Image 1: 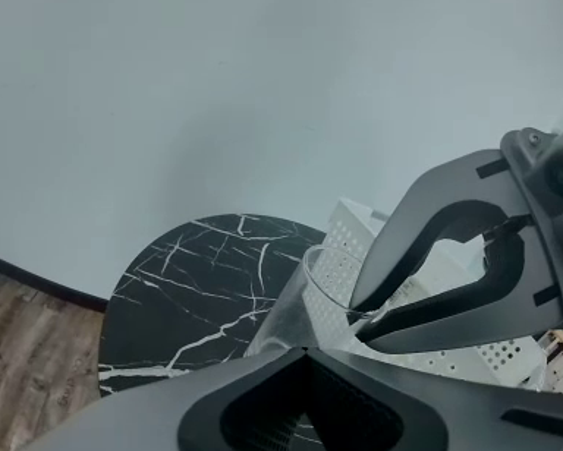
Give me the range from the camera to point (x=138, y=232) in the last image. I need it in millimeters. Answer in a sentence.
The estimated depth of point (x=138, y=232) in the last image from the camera is 695 millimetres.
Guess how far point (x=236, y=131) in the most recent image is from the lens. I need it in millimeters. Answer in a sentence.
Point (x=236, y=131) in the most recent image has a depth from the camera of 586 millimetres.
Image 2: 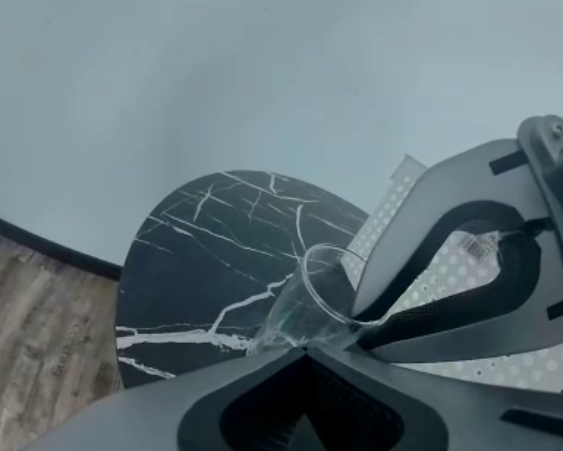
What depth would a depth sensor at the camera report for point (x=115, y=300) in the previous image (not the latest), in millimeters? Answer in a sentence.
From the lens, point (x=115, y=300) in the previous image (not the latest) is about 271 millimetres away.
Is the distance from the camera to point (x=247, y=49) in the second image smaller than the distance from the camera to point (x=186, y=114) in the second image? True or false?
True.
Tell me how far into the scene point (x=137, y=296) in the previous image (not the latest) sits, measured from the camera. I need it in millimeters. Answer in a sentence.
Point (x=137, y=296) in the previous image (not the latest) appears at a camera distance of 292 millimetres.
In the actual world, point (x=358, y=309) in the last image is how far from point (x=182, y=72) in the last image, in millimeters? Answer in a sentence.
In the real scene, point (x=358, y=309) in the last image and point (x=182, y=72) in the last image are separated by 630 millimetres, point to point.
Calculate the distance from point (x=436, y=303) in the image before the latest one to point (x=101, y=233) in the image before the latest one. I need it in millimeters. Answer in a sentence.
The straight-line distance between point (x=436, y=303) in the image before the latest one and point (x=101, y=233) in the image before the latest one is 922 millimetres.
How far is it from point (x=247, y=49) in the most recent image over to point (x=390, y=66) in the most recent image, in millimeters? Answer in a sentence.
The segment joining point (x=247, y=49) in the most recent image and point (x=390, y=66) in the most recent image has a length of 376 millimetres.
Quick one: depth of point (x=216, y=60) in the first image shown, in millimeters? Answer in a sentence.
Seen from the camera, point (x=216, y=60) in the first image shown lies at a depth of 489 millimetres.
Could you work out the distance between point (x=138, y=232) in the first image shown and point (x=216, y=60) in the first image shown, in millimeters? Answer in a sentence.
Going straight from point (x=138, y=232) in the first image shown to point (x=216, y=60) in the first image shown covers 578 millimetres.
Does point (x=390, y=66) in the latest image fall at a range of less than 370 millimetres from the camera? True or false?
False.
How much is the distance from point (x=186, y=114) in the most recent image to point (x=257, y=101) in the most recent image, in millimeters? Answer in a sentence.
Point (x=186, y=114) in the most recent image and point (x=257, y=101) in the most recent image are 186 millimetres apart.
